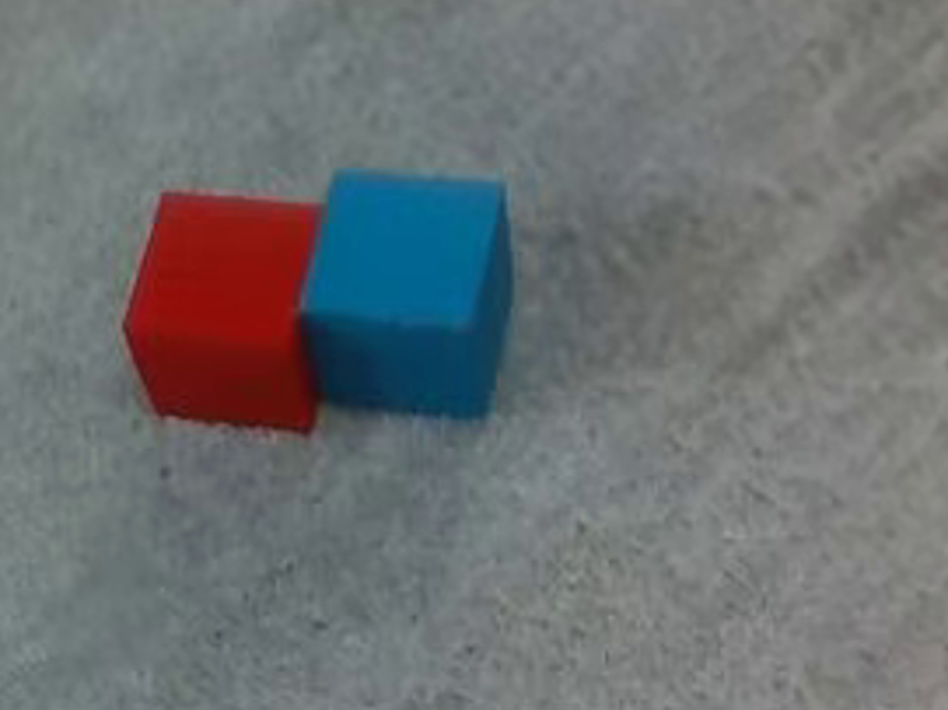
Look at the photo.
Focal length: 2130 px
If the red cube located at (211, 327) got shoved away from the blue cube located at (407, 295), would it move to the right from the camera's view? No
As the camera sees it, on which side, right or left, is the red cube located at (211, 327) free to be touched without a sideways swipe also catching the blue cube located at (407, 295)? Left
